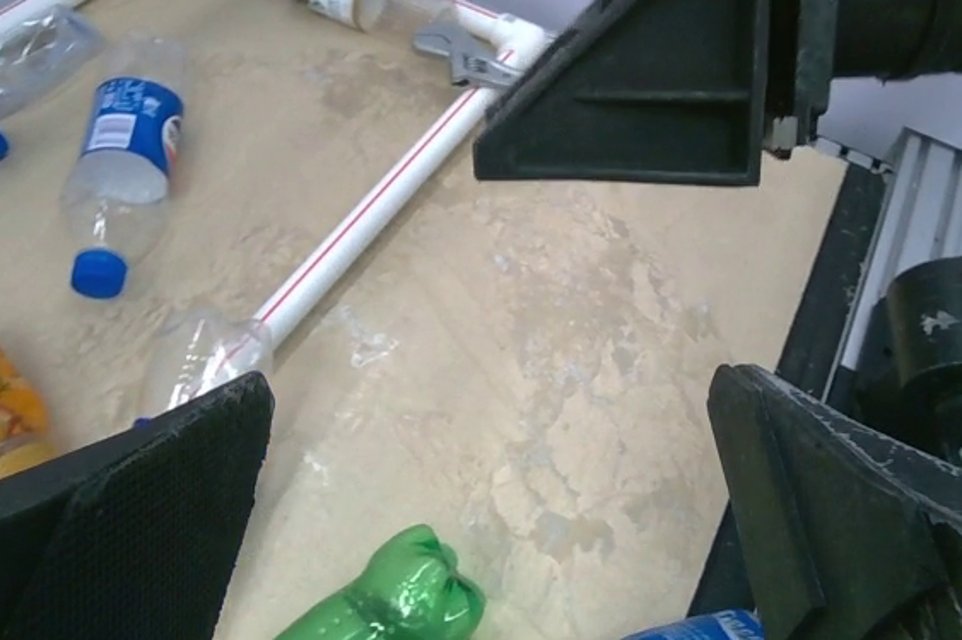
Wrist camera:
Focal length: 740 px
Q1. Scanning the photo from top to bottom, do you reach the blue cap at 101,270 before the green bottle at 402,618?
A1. yes

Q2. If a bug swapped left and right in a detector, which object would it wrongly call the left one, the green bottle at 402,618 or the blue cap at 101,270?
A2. the green bottle

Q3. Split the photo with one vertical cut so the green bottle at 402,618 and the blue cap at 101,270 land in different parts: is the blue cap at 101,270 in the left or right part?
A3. left

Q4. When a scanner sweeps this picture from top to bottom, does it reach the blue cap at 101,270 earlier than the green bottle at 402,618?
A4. yes

